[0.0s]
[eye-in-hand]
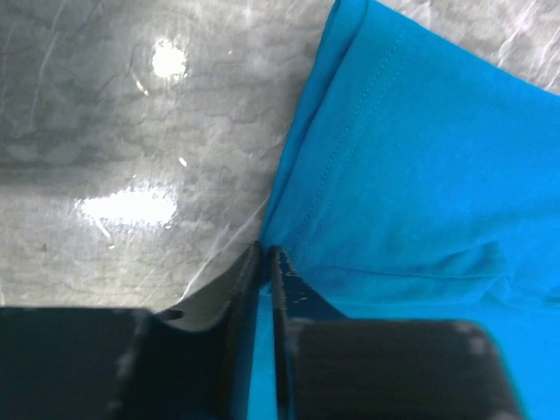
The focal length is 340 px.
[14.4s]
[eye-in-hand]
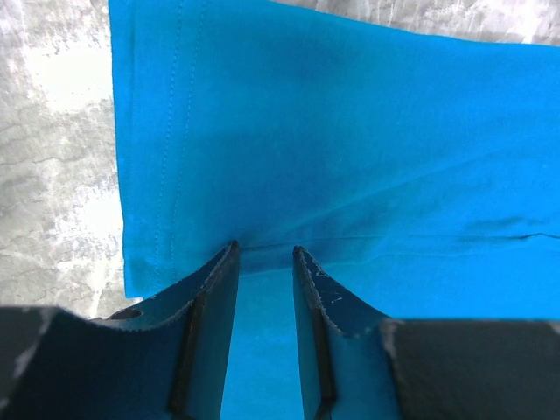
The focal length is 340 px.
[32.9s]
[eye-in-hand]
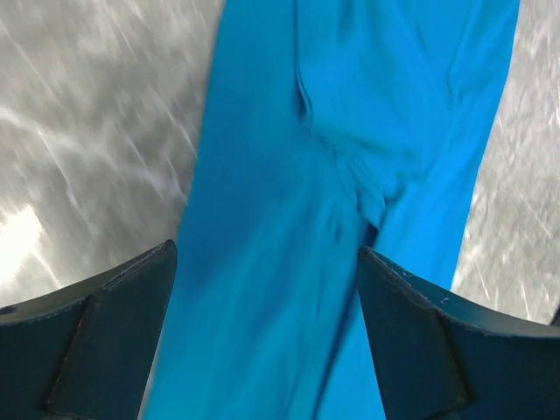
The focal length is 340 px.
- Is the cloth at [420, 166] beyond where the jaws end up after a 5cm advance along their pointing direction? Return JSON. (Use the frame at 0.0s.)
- {"value": false}
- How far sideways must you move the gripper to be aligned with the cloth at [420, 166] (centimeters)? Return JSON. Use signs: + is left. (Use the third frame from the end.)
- {"left_cm": -6.8}
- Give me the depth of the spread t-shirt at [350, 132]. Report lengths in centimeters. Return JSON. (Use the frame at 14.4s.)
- {"value_cm": 14.5}
